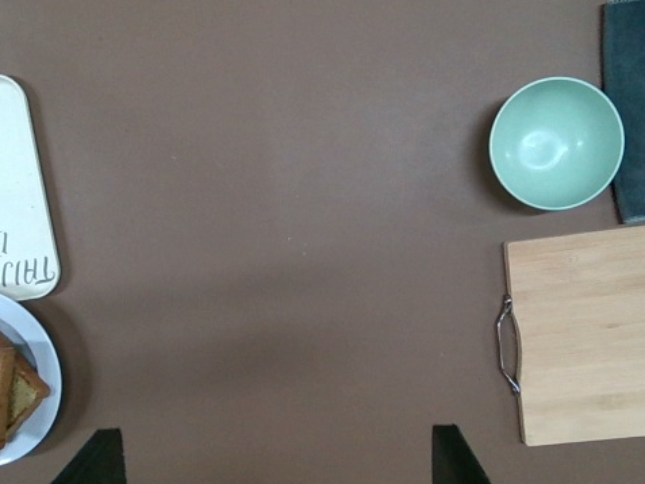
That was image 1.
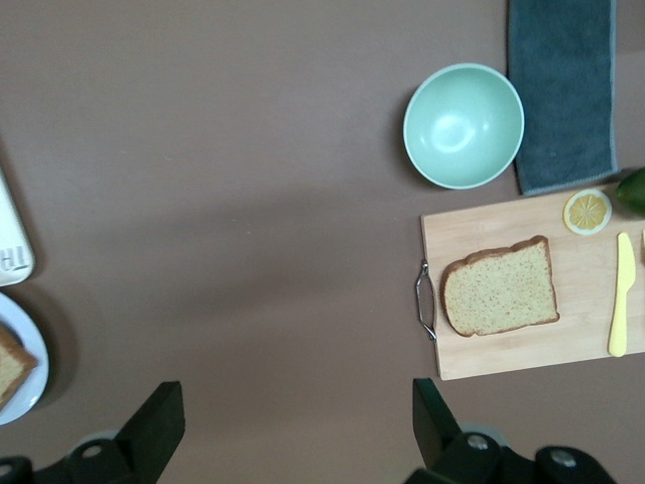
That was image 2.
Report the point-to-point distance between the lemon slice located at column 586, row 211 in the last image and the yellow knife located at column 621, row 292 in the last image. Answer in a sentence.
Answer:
The distance from the lemon slice located at column 586, row 211 in the last image to the yellow knife located at column 621, row 292 in the last image is 126 millimeters.
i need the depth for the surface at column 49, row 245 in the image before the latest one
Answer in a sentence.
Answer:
The surface at column 49, row 245 in the image before the latest one sits 614 millimeters from the camera.
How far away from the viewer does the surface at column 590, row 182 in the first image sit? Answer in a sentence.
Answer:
From the lens, the surface at column 590, row 182 in the first image is about 546 millimeters away.
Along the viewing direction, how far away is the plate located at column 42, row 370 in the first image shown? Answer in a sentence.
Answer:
The estimated depth of the plate located at column 42, row 370 in the first image shown from the camera is 598 millimeters.
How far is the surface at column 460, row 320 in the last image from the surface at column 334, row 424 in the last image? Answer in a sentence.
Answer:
The segment joining the surface at column 460, row 320 in the last image and the surface at column 334, row 424 in the last image has a length of 239 millimeters.
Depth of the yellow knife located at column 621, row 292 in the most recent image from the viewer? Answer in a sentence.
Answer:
The yellow knife located at column 621, row 292 in the most recent image appears at a camera distance of 514 millimeters.
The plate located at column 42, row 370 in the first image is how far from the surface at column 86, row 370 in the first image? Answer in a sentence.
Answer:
The distance from the surface at column 86, row 370 in the first image to the plate located at column 42, row 370 in the first image is 49 millimeters.
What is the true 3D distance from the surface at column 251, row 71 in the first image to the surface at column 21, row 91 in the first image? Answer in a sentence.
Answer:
The 3D distance between the surface at column 251, row 71 in the first image and the surface at column 21, row 91 in the first image comes to 270 millimeters.
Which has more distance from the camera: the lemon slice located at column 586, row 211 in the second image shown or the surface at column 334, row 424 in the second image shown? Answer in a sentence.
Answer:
Seen from the camera, of the surface at column 334, row 424 in the second image shown and the lemon slice located at column 586, row 211 in the second image shown the further one is the surface at column 334, row 424 in the second image shown.
